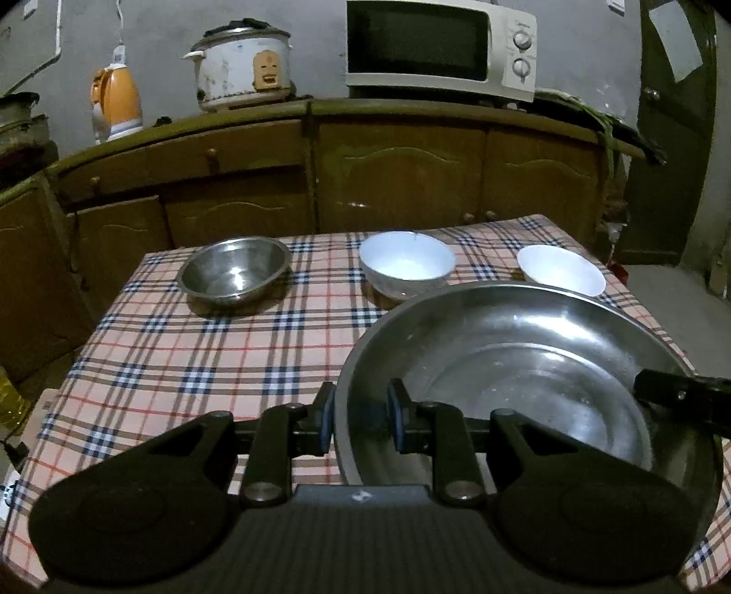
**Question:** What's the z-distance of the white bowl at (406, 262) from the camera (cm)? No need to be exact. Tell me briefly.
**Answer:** I'd say 48 cm.

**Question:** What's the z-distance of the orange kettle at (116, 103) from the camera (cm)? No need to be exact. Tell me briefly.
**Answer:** I'd say 60 cm.

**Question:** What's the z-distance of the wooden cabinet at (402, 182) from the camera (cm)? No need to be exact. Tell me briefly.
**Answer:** I'd say 70 cm.

